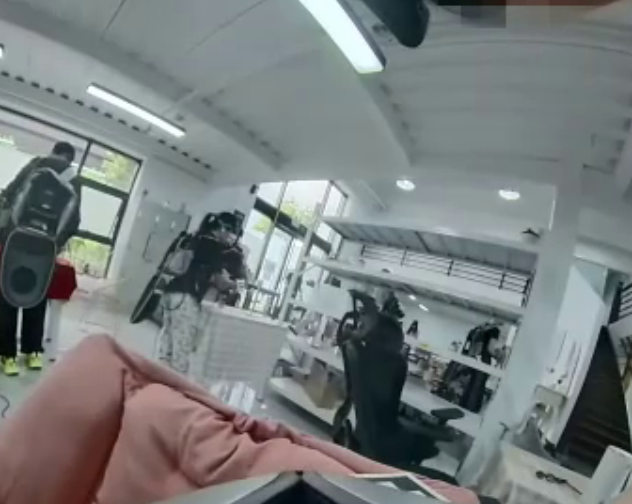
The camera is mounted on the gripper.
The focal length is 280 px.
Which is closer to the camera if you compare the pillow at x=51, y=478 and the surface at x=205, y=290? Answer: pillow at x=51, y=478
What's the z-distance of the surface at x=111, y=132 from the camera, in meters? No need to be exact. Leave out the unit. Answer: 4.0
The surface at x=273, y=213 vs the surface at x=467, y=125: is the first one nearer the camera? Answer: No.
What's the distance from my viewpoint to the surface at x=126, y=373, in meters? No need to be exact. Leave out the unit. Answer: 0.4
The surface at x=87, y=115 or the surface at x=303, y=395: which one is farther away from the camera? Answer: surface at x=87, y=115
